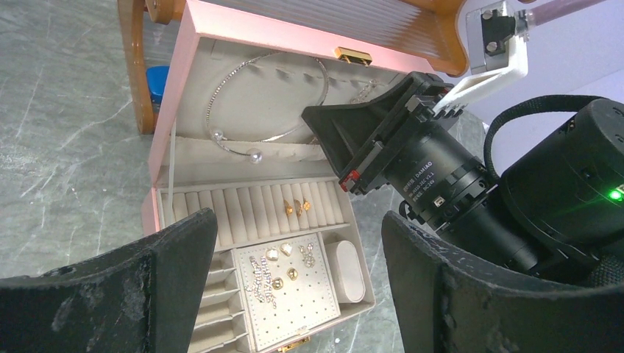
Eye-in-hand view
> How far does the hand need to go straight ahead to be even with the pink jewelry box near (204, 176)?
Looks like 11.6 cm.
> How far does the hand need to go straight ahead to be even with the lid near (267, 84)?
Looks like 13.2 cm.
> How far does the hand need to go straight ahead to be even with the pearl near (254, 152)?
Looks like 13.3 cm.
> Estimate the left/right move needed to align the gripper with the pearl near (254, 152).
Something like 5.1 cm left.
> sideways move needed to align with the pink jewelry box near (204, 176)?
Looks like 9.9 cm left.
